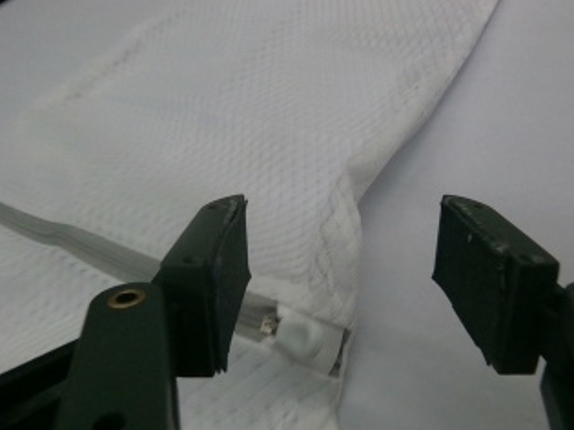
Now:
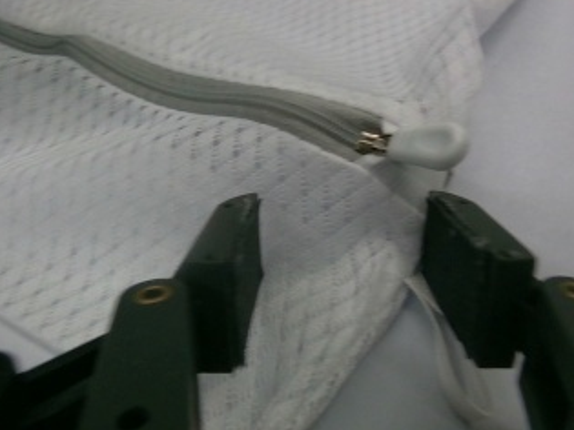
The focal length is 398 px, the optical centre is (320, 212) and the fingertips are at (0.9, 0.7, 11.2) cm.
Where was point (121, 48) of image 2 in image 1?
[98, 234]
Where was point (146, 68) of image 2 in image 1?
[117, 250]
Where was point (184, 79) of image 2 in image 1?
[144, 259]
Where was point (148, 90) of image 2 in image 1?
[119, 270]
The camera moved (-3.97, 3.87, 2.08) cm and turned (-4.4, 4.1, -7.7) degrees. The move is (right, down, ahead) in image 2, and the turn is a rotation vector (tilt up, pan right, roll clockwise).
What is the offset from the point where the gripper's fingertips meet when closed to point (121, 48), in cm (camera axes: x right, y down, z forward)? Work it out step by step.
Match in image 1: (98, 234)
Lens distortion: small
Without the rotation = (98, 234) rotated by (4.4, -4.1, 7.7) degrees = (60, 170)
Parallax in y = 170 - 48 = 122 px
Pixels from centre = 170 - 212 = -42 px
Depth = (focal length * move down - pixels from centre * move ahead) / parallax = (398 * 3.87 - (-42) * 2.08) / 122 = (1540.26 - (-87.36)) / 122 = 1627.62 / 122 = 13.3 cm
Right of the camera = (x - centre x) * depth / focal length = (121 - 320) * 13.3 / 398 = -6.7 cm
Down from the camera = (y - centre y) * depth / focal length = (48 - 212) * 13.3 / 398 = -5.5 cm
Offset = (right, down, depth) - fingertips = (-6.7, -5.5, 13.3) - (0.9, 0.7, 11.2) = (-7.6, -6.2, 2.1) cm
If I closed now, would that point be between the fingertips? no
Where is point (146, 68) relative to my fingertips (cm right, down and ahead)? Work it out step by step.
Match in image 1: (117, 250)
Lens distortion: small
Without the rotation = (117, 250) rotated by (4.4, -4.1, 7.7) degrees = (79, 190)
Parallax in y = 190 - 68 = 122 px
Pixels from centre = 190 - 212 = -22 px
Depth = (focal length * move down - pixels from centre * move ahead) / parallax = (398 * 3.87 - (-22) * 2.08) / 122 = (1540.26 - (-45.76)) / 122 = 1586.02 / 122 = 13.0 cm
Right of the camera = (x - centre x) * depth / focal length = (146 - 320) * 13.0 / 398 = -5.7 cm
Down from the camera = (y - centre y) * depth / focal length = (68 - 212) * 13.0 / 398 = -4.7 cm
Offset = (right, down, depth) - fingertips = (-5.7, -4.7, 13.0) - (0.9, 0.7, 11.2) = (-6.6, -5.4, 1.8) cm
If I closed now, would that point be between the fingertips? no
